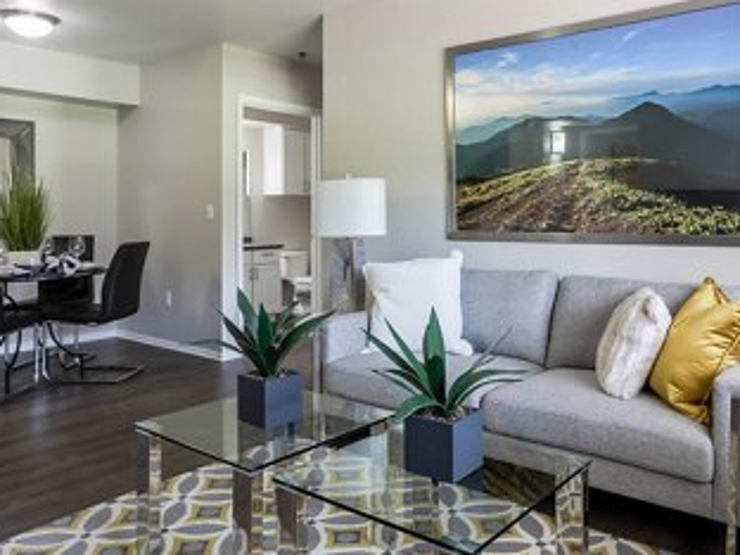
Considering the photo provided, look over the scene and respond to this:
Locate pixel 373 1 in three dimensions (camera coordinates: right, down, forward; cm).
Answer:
(3, -157, 393)

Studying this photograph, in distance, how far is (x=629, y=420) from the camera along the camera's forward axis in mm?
2077

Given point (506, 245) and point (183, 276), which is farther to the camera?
point (183, 276)

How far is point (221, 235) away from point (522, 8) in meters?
2.76

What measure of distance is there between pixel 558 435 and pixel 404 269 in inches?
44.2

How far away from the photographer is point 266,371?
7.19 feet

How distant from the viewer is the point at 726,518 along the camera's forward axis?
6.28 feet

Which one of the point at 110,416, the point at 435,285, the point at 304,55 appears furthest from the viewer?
the point at 304,55

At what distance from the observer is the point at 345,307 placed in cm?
372

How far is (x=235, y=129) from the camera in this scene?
5.08m

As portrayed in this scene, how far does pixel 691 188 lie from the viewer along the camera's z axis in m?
2.72

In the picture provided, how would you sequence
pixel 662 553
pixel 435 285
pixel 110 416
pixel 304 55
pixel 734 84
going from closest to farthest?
pixel 662 553
pixel 734 84
pixel 435 285
pixel 110 416
pixel 304 55

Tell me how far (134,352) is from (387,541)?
3.75 meters

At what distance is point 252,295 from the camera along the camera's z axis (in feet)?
21.8

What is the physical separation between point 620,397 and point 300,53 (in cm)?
390

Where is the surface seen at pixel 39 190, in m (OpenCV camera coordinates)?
(-2.38, -0.63, 5.25)

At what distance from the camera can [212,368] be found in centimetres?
487

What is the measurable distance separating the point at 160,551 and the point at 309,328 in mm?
785

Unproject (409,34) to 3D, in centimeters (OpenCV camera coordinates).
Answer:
(22, -132, 374)

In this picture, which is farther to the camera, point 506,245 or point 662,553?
point 506,245

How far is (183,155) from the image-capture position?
17.6ft

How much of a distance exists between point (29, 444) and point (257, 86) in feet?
9.85

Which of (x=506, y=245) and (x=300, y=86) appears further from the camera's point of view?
(x=300, y=86)
